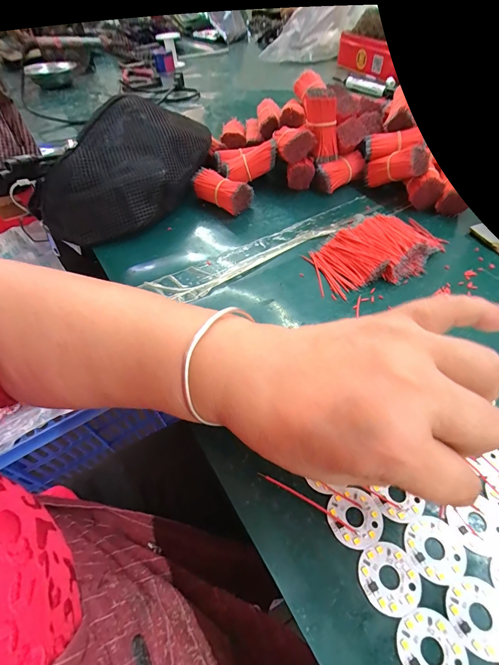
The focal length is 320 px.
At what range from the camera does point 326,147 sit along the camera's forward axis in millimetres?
388

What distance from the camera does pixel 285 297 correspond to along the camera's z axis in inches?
11.99

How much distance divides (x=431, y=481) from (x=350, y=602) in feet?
0.30

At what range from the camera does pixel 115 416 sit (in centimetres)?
64.2

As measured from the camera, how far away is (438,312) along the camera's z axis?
0.522ft

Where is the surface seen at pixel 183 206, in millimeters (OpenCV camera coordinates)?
(-82, -155, 393)

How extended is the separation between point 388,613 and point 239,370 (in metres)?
0.14

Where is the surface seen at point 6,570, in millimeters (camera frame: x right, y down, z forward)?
(-106, 104, 140)

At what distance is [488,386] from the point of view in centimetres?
14.2

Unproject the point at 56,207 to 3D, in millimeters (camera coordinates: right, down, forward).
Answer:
(-208, -135, 345)

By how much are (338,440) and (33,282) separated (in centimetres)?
21.2

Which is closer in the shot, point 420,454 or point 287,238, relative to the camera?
point 420,454

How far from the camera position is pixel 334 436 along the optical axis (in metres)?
0.13

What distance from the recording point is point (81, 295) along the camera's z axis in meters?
0.21

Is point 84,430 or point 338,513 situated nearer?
point 338,513

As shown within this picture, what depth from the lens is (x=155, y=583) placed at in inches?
9.55

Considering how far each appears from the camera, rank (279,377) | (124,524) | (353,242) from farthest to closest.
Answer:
(353,242) → (124,524) → (279,377)

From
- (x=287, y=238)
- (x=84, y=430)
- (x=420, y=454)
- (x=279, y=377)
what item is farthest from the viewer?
(x=84, y=430)

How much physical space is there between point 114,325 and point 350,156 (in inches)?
14.87

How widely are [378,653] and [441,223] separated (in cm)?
38.0

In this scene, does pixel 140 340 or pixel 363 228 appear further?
pixel 363 228

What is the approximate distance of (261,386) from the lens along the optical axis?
0.16 m

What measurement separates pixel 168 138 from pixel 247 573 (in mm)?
469
